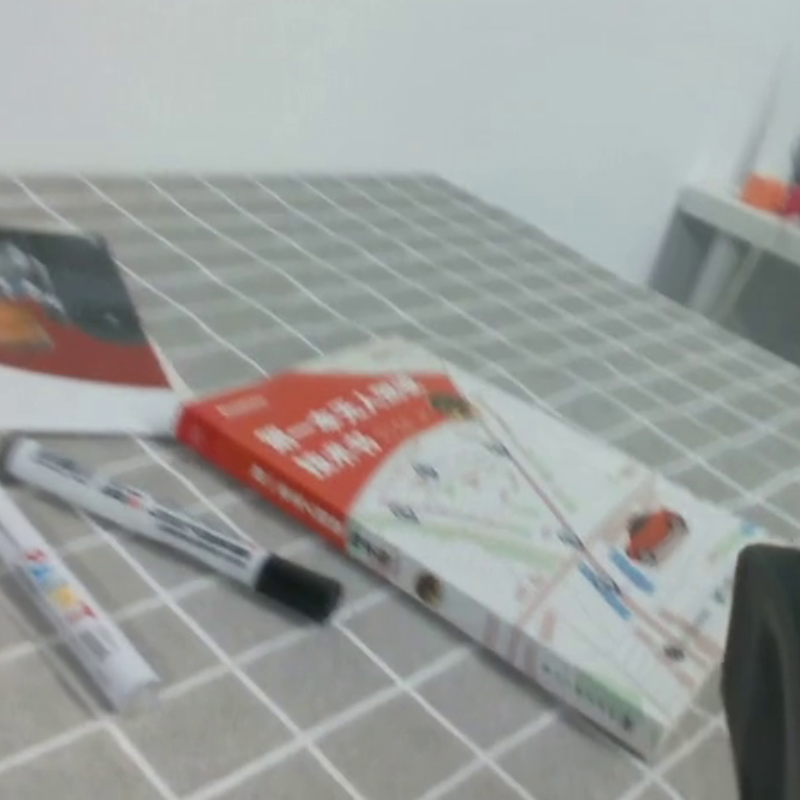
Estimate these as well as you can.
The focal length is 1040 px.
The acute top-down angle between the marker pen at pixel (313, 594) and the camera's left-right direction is 21°.
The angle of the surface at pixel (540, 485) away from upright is 89°.
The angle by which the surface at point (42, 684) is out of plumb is 90°.
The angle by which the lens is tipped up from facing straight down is 63°.
